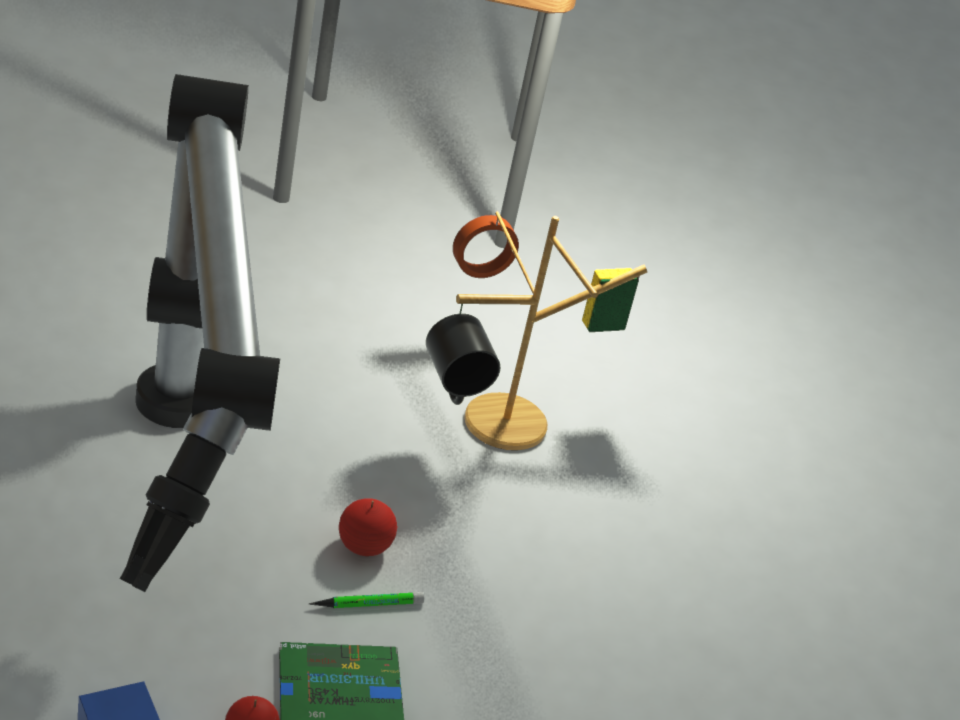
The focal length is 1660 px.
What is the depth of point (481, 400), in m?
2.420
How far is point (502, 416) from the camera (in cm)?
239.8
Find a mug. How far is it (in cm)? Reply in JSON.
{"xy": [462, 356], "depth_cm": 229.7}
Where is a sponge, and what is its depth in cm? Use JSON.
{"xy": [609, 303], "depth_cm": 232.7}
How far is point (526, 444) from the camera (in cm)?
236.0
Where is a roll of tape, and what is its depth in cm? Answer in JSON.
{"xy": [472, 231], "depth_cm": 238.4}
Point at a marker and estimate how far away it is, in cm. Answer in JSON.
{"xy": [372, 600], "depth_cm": 205.6}
